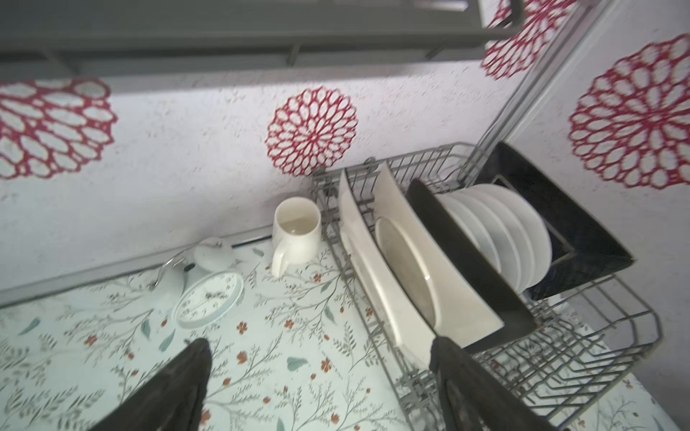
1. How far is it from the fingertips to the round white plate at (530, 219)?
Around 384mm to the round white plate at (530, 219).
2. Am I, at my fingertips, closer than 400mm to the alarm clock?
Yes.
